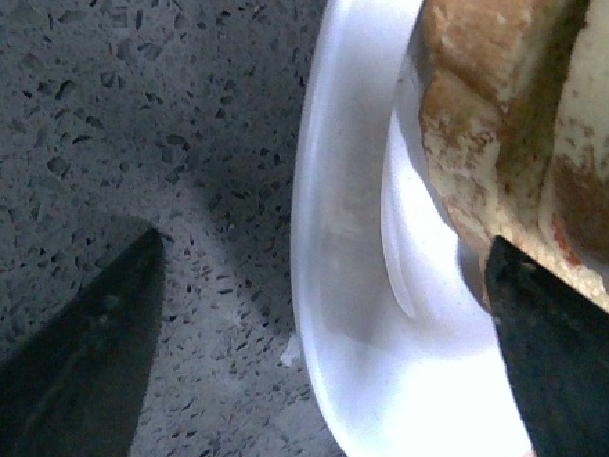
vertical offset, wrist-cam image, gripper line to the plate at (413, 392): down: 3.7 centimeters
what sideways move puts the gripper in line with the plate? right: 2.1 centimeters
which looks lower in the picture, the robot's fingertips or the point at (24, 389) the point at (24, 389)
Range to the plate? 11.8 centimeters
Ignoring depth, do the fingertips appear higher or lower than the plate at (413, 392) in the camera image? higher
